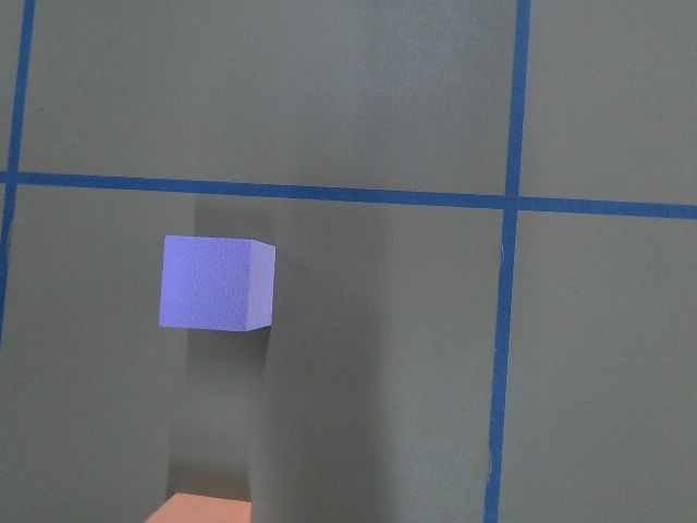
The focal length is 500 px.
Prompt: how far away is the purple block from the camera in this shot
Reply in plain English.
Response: Looks like 33.0 cm.

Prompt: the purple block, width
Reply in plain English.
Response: Roughly 7.8 cm.

